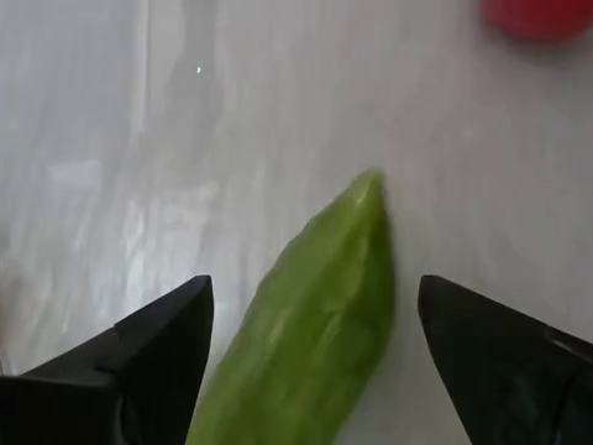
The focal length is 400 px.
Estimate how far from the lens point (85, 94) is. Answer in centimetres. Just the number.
19.8

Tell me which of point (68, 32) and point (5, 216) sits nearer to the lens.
point (5, 216)

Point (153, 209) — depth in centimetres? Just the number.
18.2

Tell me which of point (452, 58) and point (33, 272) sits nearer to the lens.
point (33, 272)

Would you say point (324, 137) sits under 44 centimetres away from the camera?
Yes

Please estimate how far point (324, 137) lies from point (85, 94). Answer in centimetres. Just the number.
12.2

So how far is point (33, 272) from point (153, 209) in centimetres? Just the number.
5.9

